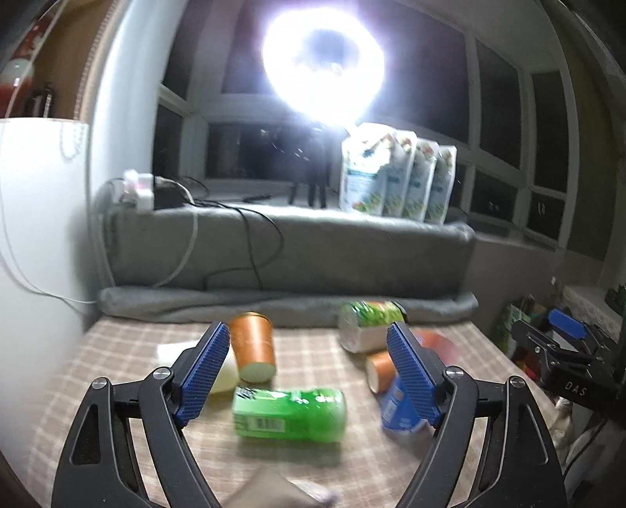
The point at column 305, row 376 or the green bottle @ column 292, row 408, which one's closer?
Comparing the green bottle @ column 292, row 408 and the point at column 305, row 376, the smaller distance from the camera belongs to the green bottle @ column 292, row 408.
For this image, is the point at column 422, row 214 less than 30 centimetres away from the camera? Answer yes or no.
no
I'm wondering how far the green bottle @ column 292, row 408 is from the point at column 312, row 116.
The distance of the point at column 312, row 116 from the green bottle @ column 292, row 408 is about 51.9 centimetres.
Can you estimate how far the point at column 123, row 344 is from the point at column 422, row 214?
The estimated distance from the point at column 123, row 344 to the point at column 422, row 214 is 72.1 centimetres.
